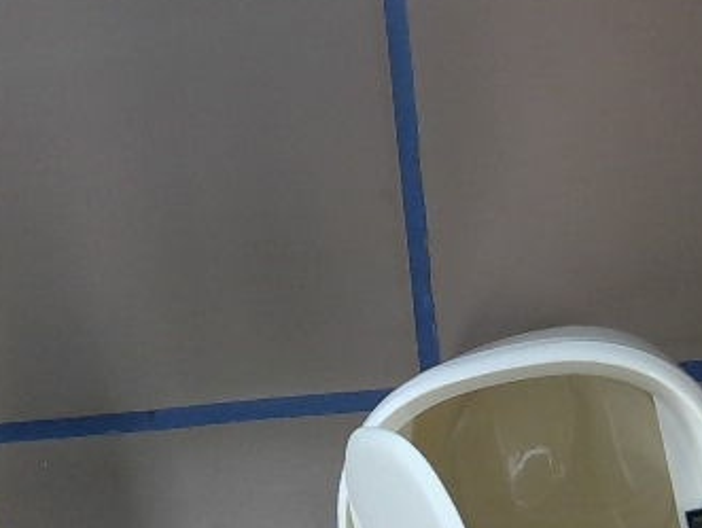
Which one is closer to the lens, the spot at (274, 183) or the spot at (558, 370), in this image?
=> spot at (558, 370)
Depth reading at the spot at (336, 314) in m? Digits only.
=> 0.450
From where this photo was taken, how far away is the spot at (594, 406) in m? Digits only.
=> 0.413
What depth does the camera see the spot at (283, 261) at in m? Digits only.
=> 0.455
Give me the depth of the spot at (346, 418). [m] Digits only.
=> 0.450
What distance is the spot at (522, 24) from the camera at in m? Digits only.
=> 0.425
